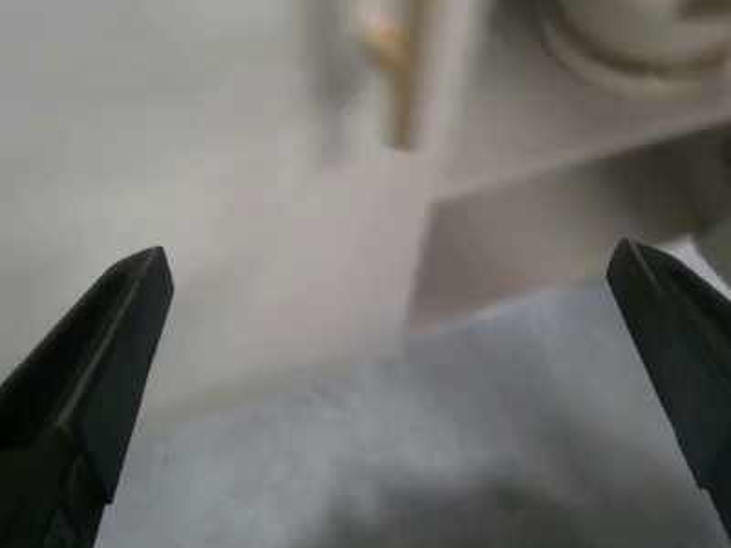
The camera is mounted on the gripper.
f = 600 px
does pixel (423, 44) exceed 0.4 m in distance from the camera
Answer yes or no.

No

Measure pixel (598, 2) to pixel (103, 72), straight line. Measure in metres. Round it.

Close to 0.32 m.

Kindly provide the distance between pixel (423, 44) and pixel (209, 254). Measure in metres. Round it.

Around 0.16 m.

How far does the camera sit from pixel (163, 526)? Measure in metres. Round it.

Close to 0.67 m.

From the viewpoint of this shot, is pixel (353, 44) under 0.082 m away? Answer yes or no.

No

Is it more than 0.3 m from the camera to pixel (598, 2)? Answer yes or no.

Yes

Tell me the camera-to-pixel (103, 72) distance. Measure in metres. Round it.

0.17 m, roughly.

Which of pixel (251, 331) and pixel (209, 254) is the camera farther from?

pixel (251, 331)

